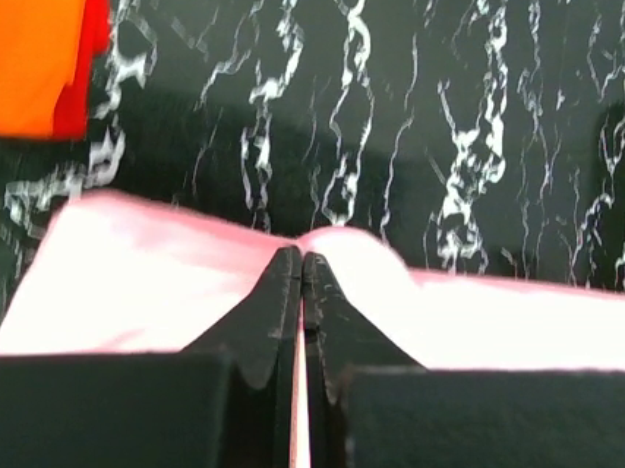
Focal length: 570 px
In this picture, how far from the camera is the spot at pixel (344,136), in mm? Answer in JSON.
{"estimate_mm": 369}
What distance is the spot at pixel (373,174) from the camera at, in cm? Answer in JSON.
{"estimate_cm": 38.1}
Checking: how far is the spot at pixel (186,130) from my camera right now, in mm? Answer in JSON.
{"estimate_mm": 317}
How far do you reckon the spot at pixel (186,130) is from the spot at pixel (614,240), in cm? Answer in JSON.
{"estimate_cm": 40.2}
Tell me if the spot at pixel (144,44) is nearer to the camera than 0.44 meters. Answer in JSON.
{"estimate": true}
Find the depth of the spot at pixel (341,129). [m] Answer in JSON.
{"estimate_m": 0.368}
